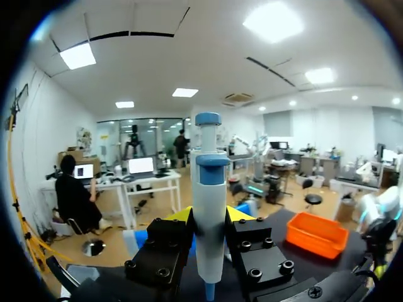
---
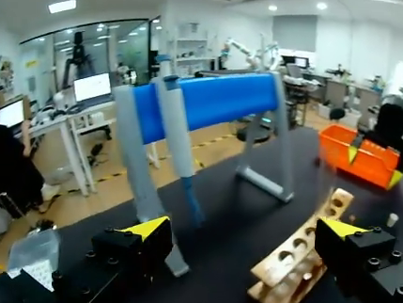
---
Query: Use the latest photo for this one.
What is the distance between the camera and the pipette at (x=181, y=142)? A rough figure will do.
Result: 0.2m
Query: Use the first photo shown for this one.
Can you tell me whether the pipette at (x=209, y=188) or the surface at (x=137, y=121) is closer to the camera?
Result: the pipette at (x=209, y=188)
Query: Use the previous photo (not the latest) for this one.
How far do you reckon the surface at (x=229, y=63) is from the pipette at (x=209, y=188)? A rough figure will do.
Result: 2.6m
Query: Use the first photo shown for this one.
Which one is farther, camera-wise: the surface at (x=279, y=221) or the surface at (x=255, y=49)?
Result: the surface at (x=255, y=49)
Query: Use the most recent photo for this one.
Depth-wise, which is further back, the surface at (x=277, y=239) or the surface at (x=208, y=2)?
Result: the surface at (x=208, y=2)
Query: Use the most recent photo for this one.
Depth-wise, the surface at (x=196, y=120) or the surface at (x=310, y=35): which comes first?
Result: the surface at (x=196, y=120)
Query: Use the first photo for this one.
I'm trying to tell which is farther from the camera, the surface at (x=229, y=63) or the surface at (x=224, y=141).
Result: the surface at (x=224, y=141)
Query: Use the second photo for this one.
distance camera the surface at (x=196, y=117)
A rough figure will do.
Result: 0.3m
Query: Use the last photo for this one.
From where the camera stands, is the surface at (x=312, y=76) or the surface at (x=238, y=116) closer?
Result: the surface at (x=238, y=116)
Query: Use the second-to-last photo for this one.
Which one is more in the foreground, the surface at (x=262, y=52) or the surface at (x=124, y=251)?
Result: the surface at (x=124, y=251)
